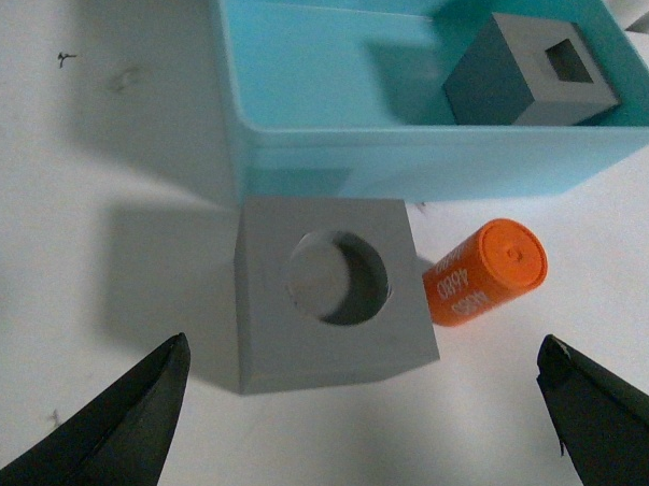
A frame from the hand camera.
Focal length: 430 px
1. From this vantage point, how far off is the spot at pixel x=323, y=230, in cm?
Roughly 21.8 centimetres from the viewpoint.
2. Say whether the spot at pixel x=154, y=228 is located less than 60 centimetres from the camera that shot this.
Yes.
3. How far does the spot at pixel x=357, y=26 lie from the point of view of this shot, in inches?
I'd estimate 16.5 inches.
